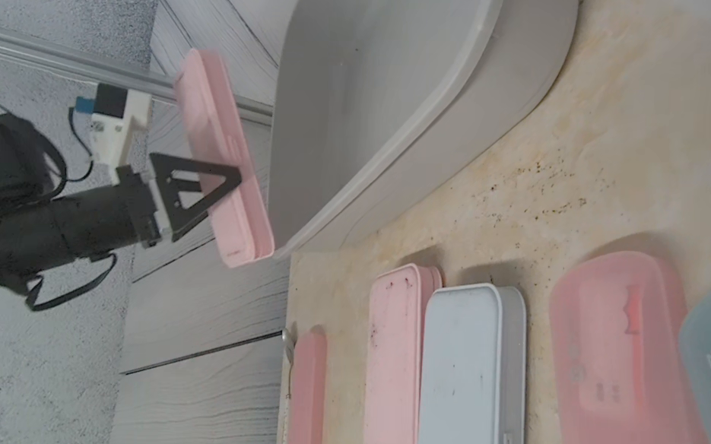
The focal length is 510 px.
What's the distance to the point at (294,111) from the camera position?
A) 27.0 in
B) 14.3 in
A

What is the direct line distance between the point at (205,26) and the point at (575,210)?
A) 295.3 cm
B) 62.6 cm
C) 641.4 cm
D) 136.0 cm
B

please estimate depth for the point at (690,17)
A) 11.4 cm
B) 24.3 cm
B

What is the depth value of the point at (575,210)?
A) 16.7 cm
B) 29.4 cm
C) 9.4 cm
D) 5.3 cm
B

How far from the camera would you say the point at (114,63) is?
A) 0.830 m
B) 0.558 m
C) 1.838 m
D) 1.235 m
A

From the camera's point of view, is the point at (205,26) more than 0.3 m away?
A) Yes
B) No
A

